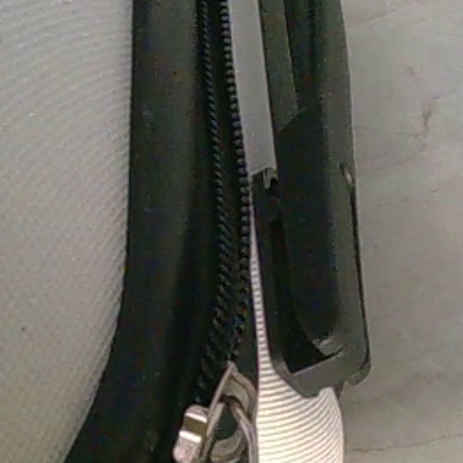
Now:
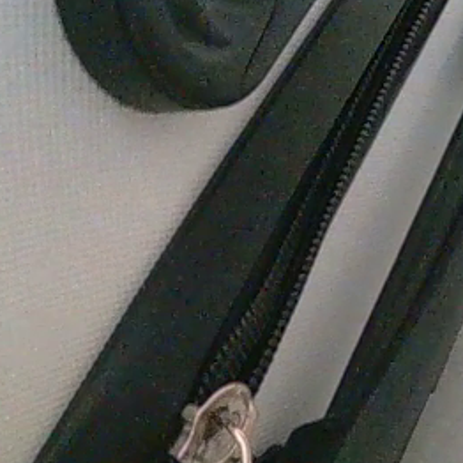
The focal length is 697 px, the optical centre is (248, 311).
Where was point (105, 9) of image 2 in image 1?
out of view
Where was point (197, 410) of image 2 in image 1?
moved
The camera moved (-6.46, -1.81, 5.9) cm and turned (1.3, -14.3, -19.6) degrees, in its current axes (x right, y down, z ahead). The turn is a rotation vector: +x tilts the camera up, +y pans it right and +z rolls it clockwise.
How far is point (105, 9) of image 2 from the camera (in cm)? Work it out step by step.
Same point in image 1: out of view, so can't triangulate
Estimated depth: about 7.9 cm
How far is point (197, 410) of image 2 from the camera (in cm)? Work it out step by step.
Same point in image 1: it moved, so can't triangulate
Estimated depth: about 10.0 cm
